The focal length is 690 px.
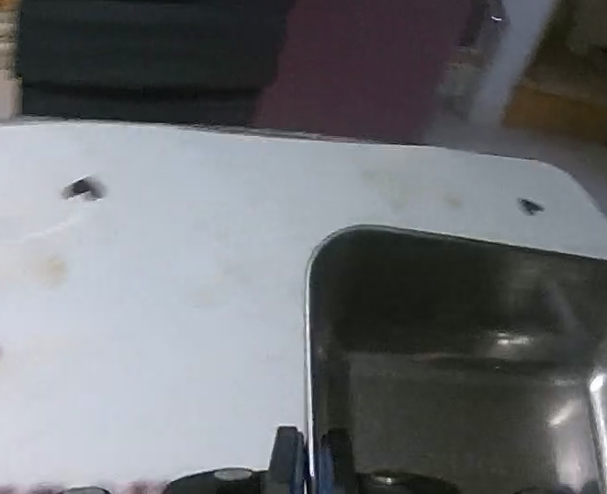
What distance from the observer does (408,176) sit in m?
0.646

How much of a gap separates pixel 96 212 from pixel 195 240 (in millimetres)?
77

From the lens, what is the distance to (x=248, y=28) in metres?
0.925

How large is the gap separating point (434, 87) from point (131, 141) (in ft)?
5.698

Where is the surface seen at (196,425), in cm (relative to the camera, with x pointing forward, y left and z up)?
(38.2, 6.1, -10.2)

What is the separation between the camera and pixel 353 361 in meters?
0.211

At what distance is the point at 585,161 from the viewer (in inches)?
103.64

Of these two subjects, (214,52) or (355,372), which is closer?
(355,372)

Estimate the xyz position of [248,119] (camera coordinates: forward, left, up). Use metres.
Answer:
(1.034, 0.084, 0.194)

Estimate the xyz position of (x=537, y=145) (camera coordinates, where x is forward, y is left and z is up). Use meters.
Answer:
(2.599, -0.924, 0.407)

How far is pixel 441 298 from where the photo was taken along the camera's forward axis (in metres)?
0.209

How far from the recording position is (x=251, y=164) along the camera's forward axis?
23.21 inches

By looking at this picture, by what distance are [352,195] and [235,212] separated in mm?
113

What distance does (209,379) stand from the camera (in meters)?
0.409

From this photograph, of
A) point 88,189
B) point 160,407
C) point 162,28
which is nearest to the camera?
point 160,407

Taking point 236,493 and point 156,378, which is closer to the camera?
point 236,493

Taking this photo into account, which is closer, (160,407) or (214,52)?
(160,407)

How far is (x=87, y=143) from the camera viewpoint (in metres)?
0.555

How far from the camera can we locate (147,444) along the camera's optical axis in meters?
0.363

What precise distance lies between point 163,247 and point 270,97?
5.129ft

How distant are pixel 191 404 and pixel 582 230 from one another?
459mm

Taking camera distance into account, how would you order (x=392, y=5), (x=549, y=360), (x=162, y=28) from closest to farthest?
(x=549, y=360)
(x=162, y=28)
(x=392, y=5)

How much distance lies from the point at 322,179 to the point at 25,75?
1.654 feet
